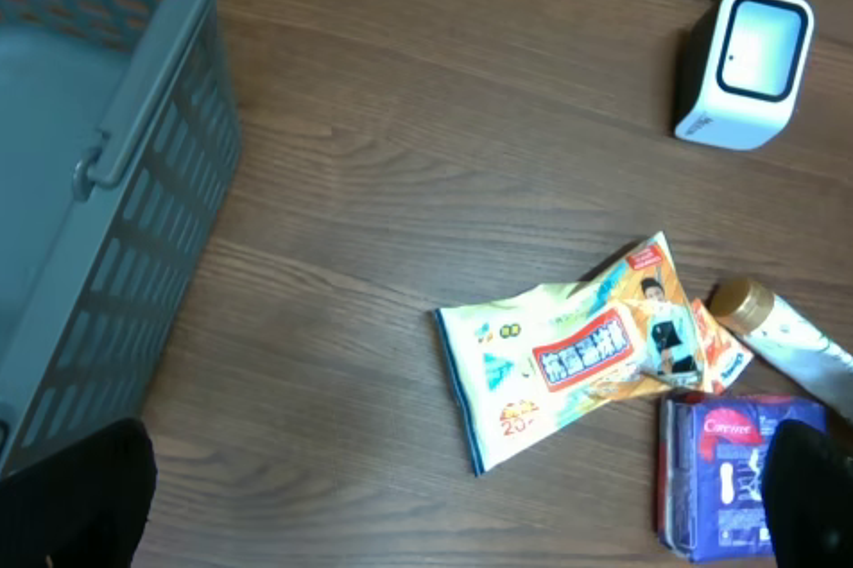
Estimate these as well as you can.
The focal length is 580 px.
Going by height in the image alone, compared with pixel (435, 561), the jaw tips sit higher.
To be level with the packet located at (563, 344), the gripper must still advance 322 mm.
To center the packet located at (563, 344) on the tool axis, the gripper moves 93 mm right and 209 mm down.
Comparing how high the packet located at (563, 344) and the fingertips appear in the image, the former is higher.
